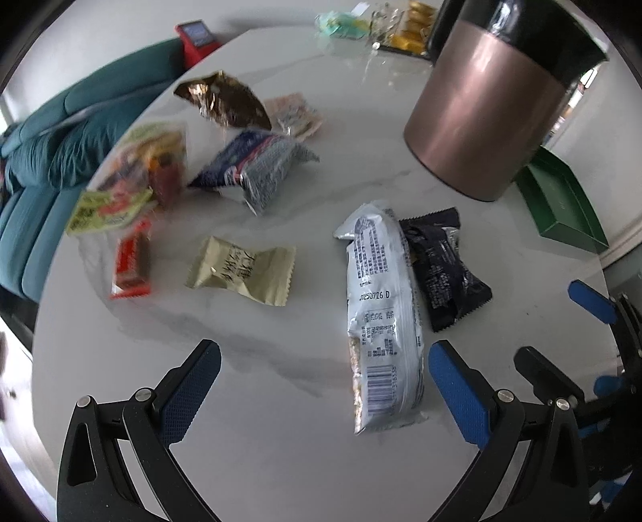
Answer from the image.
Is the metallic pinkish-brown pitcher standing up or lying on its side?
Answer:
Standing upright
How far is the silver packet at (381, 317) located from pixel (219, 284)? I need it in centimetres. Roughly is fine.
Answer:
10
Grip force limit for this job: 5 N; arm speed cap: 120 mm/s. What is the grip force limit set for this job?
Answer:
The grip force limit is 5 N.
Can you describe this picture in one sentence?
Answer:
A robot's gripper fingers reach over a pale marbled table scattered with wrapped snacks and packets, with a metallic pinkish-brown pitcher and a green tray near the edge and a teal sofa behind.
